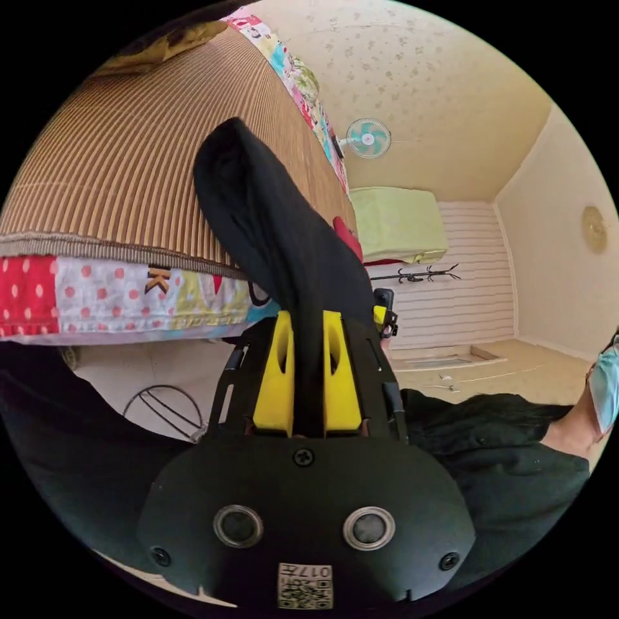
From the camera's point of view, is the point at <244, 421> more than 0.02 m away? Answer yes or no.
Yes.
Depth of the point at <454, 188> minus depth of the point at <336, 153>? Answer in a sentence.
From the viewpoint, the point at <454, 188> is farther than the point at <336, 153> by approximately 0.65 m.
how far away is the point at <383, 447> from the camera in this shot
Answer in a sentence.
The estimated depth of the point at <383, 447> from the camera is 0.05 m.
Tell me the distance between the camera and the point at <432, 259>. Answer in a sentence.
The point at <432, 259> sits 2.19 m from the camera.
Work out how far the point at <454, 277> is from the camera's viewpoint. Answer in a sentence.
Measured from the camera, the point at <454, 277> is 2.20 m away.
Is the gap between the camera and the point at <360, 187> smaller than 3 m? Answer yes or no.
Yes.
